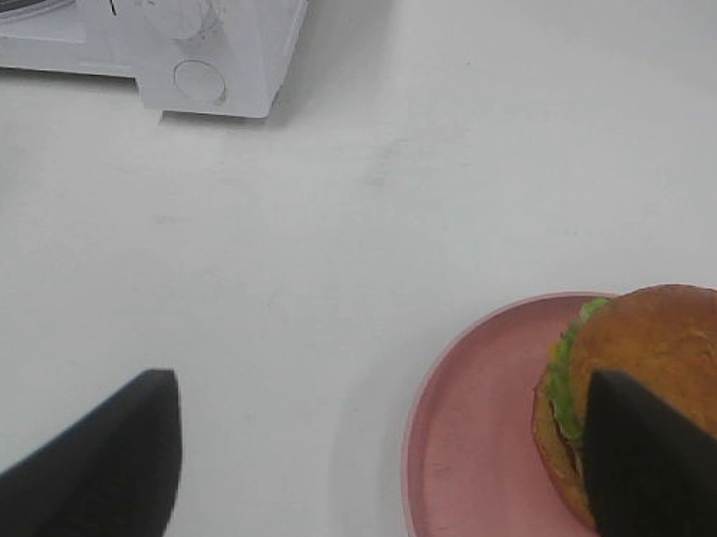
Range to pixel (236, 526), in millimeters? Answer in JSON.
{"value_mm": 349}
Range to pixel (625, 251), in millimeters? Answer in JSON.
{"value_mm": 450}
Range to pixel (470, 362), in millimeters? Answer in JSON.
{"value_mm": 378}
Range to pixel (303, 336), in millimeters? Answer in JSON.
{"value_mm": 414}
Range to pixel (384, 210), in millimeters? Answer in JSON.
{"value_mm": 478}
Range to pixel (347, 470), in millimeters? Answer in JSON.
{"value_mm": 364}
